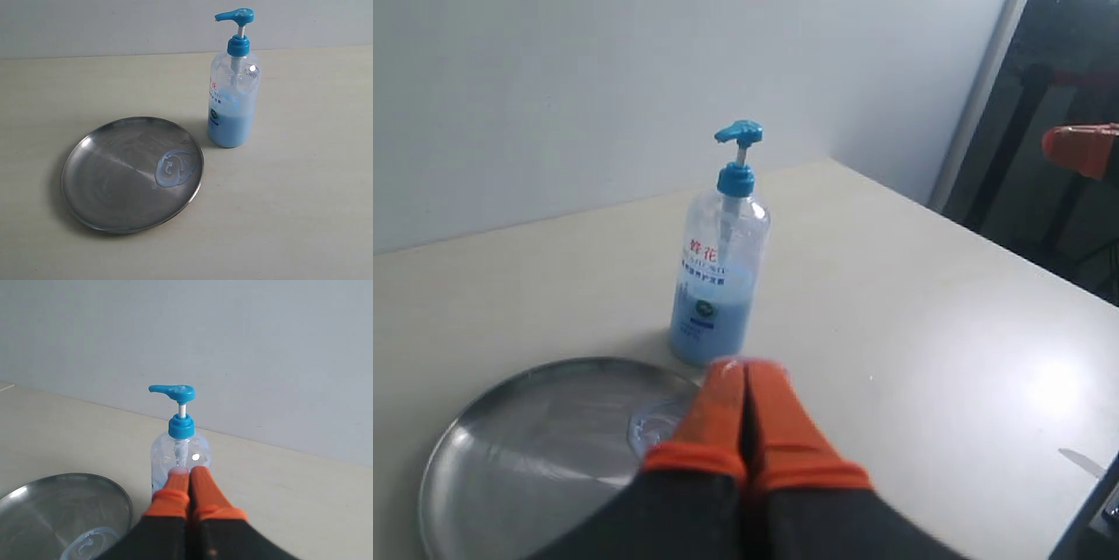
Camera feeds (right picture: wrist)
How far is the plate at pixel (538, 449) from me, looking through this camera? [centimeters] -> 49.3 cm.
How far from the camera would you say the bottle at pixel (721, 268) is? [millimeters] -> 549 mm.
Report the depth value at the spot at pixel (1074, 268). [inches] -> 88.0 in.
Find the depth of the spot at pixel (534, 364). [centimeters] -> 57.9 cm.
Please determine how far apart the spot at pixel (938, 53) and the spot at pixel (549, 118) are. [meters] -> 0.892 m.
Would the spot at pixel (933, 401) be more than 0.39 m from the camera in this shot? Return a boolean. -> True
